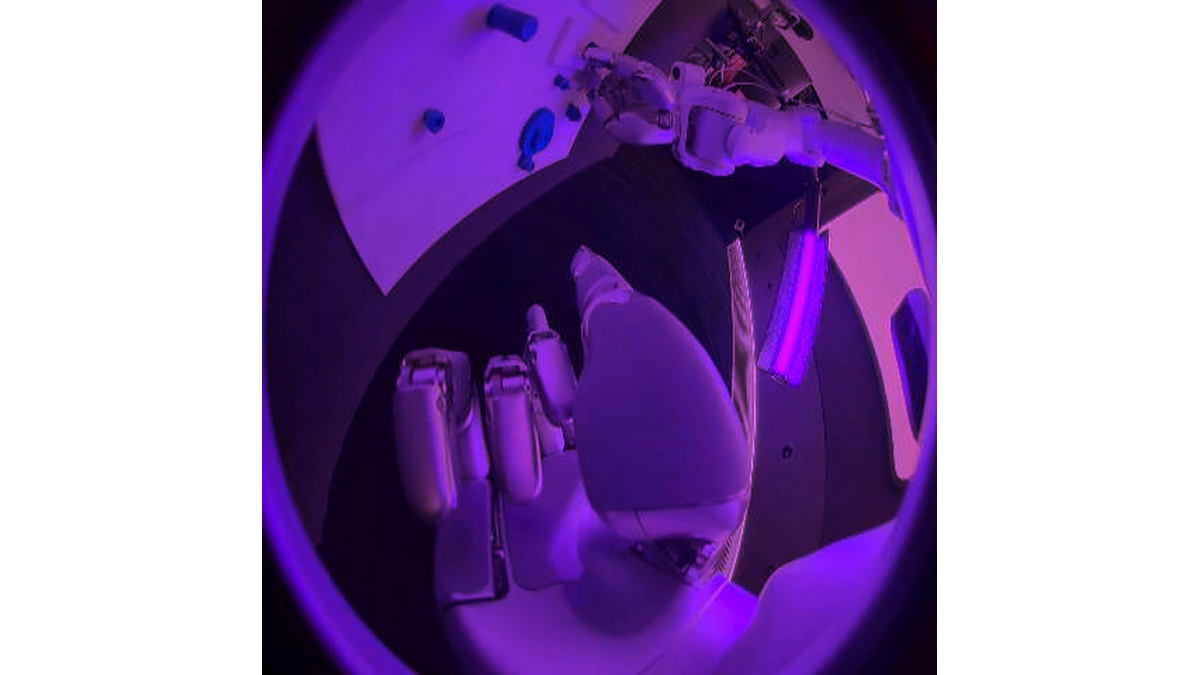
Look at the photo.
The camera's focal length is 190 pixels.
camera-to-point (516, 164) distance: 22.2 cm
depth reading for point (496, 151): 17.0 cm
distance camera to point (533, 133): 18.5 cm
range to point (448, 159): 11.8 cm
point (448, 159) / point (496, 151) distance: 7.1 cm
